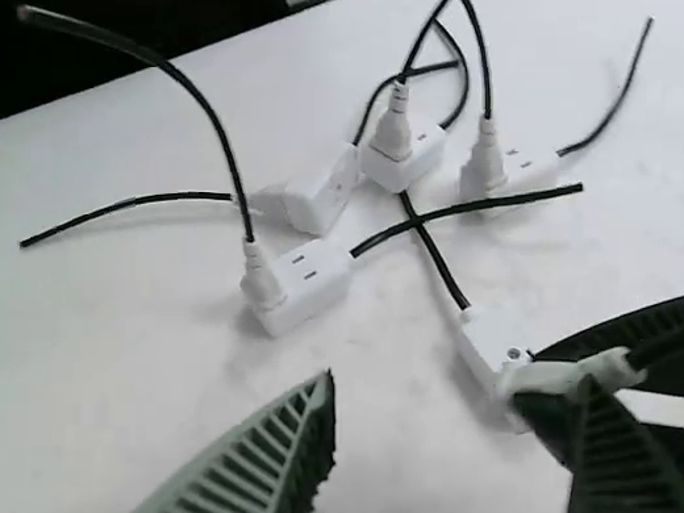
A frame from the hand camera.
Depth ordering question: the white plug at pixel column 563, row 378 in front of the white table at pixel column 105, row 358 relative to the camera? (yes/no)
Yes.

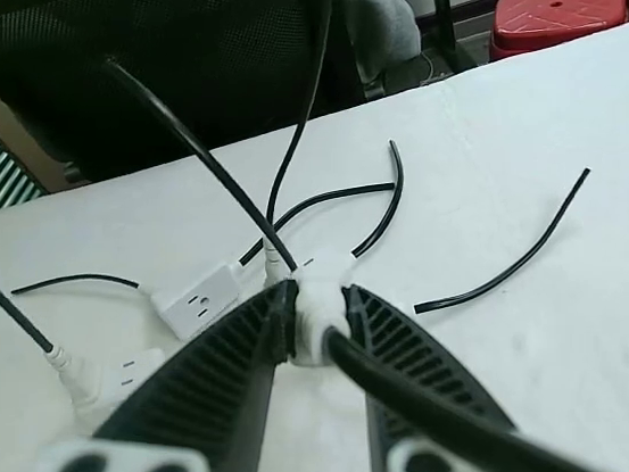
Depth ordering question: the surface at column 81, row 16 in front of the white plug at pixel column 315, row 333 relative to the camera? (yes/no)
No.

